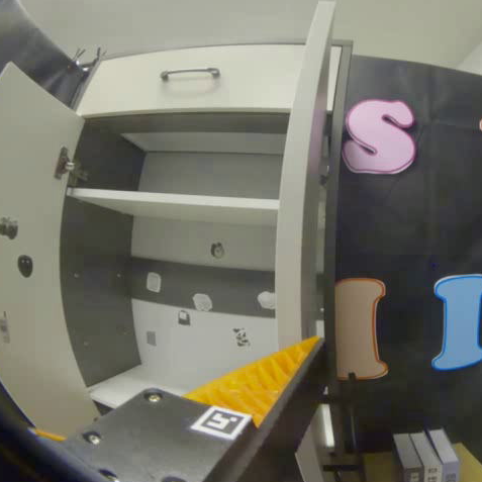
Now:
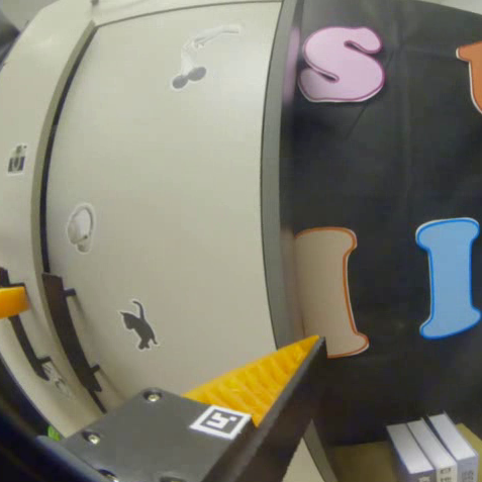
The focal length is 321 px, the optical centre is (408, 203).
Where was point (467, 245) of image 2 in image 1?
[478, 296]
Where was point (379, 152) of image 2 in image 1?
[408, 217]
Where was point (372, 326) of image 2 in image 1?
[392, 357]
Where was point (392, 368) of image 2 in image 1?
[406, 391]
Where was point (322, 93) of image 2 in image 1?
[363, 165]
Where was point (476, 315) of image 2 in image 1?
[481, 353]
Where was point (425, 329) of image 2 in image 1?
[437, 362]
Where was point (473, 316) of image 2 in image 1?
[479, 354]
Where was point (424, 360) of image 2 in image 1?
[434, 386]
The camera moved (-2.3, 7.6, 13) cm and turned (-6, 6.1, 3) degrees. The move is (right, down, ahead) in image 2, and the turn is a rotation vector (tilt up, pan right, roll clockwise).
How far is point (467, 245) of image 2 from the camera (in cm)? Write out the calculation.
Same point in image 1: (478, 296)
Lens distortion: too large to triangulate
Estimated depth ≈ 69.1 cm
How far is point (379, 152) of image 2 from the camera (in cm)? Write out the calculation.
Same point in image 1: (408, 217)
Lens distortion: too large to triangulate
Estimated depth ≈ 63.1 cm
